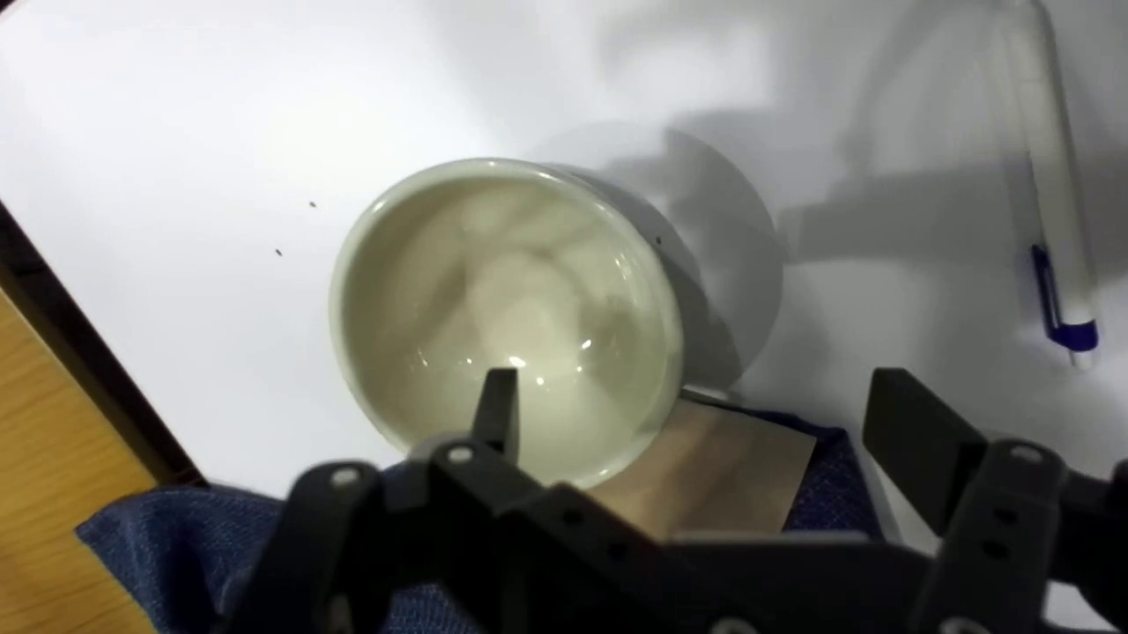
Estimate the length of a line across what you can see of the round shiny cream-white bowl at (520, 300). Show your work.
True span ~ 12.4 cm
Edge pixels: (331, 278), (683, 355)
Apparent span = sqrt((683 - 331)**2 + (355 - 278)**2) = 360 px
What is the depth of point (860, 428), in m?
0.282
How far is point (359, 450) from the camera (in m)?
0.331
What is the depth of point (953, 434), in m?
0.126
